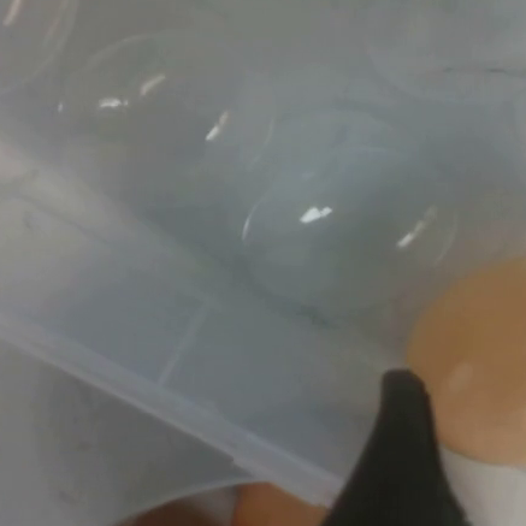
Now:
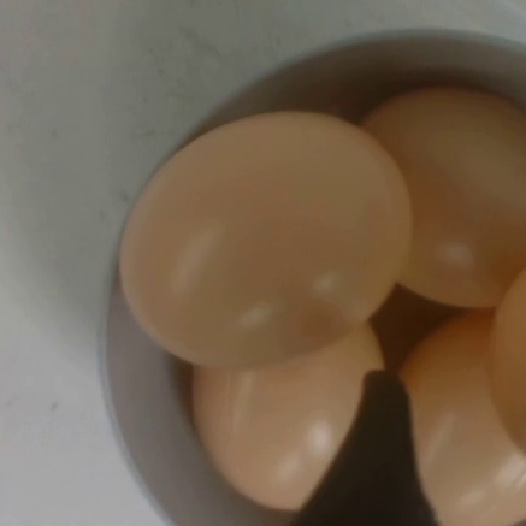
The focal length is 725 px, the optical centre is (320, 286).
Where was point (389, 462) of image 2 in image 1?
on the gripper
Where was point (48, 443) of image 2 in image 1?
out of view
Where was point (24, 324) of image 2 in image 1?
out of view
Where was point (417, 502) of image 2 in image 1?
on the gripper
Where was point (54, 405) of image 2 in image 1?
out of view
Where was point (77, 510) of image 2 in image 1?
out of view
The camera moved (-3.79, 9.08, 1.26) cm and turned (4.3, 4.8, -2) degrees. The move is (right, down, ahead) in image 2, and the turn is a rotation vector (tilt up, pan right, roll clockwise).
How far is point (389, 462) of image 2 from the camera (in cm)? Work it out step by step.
Same point in image 1: it moves with the camera, so can't triangulate
Depth ≈ 8.2 cm
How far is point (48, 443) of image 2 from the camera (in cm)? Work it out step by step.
Same point in image 1: out of view, so can't triangulate
Depth ≈ 20.2 cm
